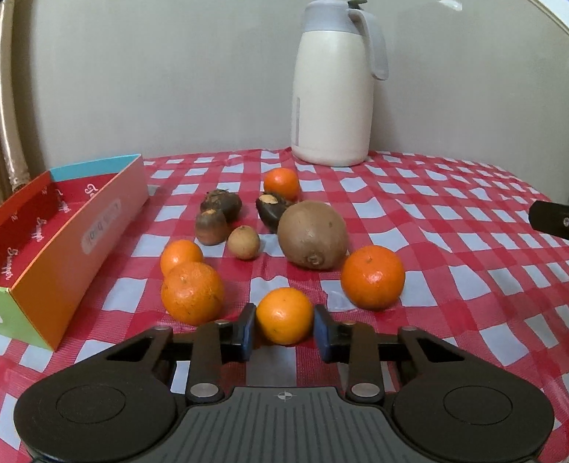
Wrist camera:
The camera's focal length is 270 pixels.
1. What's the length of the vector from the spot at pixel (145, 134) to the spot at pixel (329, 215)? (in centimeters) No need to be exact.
Roughly 47 centimeters
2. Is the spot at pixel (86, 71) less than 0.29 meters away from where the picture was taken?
No
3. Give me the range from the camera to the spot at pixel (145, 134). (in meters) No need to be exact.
Roughly 0.49 meters
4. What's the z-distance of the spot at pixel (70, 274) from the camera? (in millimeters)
Roughly 156 millimeters
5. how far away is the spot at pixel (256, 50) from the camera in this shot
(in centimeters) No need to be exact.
Roughly 42 centimeters
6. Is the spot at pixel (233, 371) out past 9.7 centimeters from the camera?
Yes
